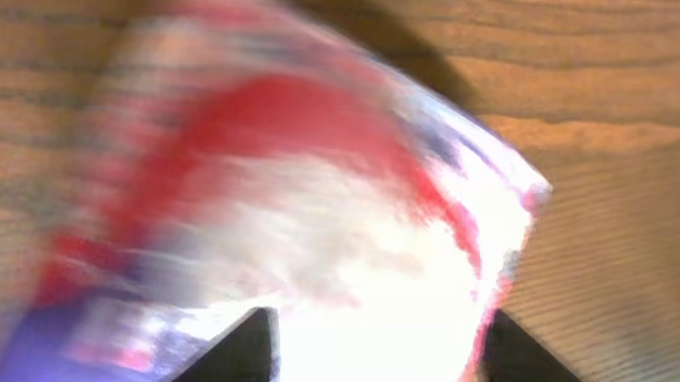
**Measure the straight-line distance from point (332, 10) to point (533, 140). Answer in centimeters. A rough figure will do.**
Roughly 11 centimeters.

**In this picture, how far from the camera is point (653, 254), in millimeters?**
Roughly 241 millimeters.

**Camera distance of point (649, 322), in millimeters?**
Roughly 246 millimeters.

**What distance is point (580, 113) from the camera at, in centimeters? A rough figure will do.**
Roughly 21 centimeters.

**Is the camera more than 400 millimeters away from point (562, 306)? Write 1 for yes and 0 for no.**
0

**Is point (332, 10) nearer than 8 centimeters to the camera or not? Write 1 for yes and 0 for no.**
0

